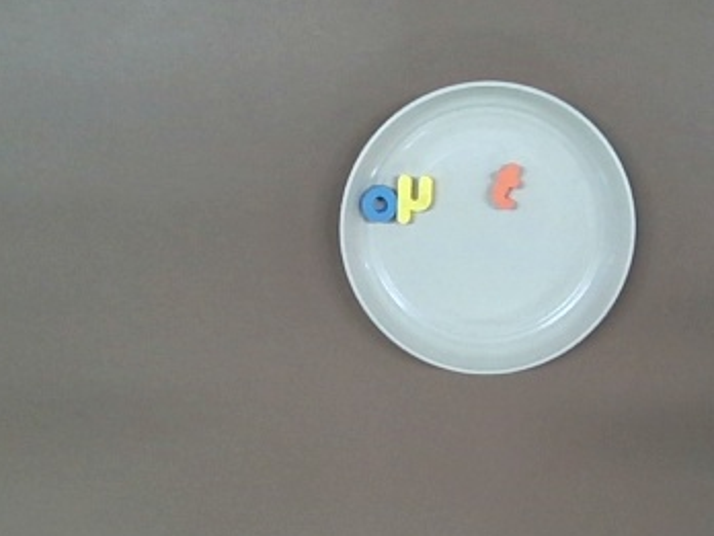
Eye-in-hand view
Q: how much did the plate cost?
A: Can't tell the price from a photo.
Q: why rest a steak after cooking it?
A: Resting lets the juices settle so less runs out when you cut it.
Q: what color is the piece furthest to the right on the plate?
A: It's orange, leaning coral.
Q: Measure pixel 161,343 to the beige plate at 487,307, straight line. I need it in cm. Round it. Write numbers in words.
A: Twenty-five centimetres.
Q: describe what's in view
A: A round pale plate sits on a plain brownish surface, with three small colorful letter-like pieces on it.
